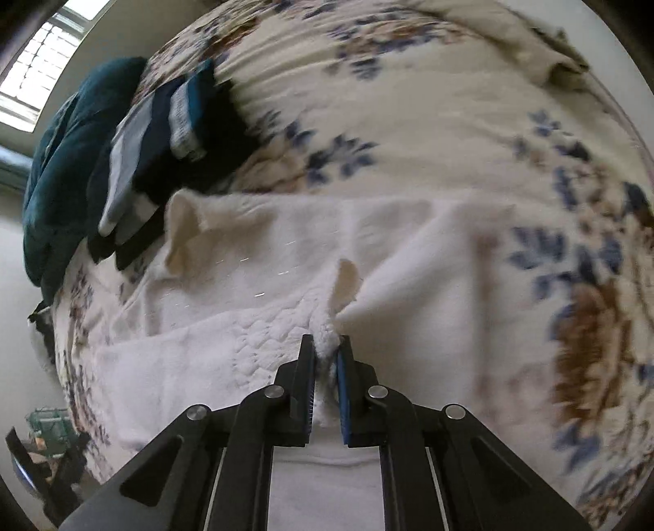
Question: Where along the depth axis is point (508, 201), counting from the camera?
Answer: roughly 17 cm

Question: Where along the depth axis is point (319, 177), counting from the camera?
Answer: roughly 23 cm

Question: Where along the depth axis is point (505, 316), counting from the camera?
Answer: roughly 15 cm

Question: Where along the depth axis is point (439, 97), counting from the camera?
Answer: roughly 20 cm

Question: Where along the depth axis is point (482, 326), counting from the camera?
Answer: roughly 16 cm

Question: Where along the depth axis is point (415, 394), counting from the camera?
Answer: roughly 16 cm

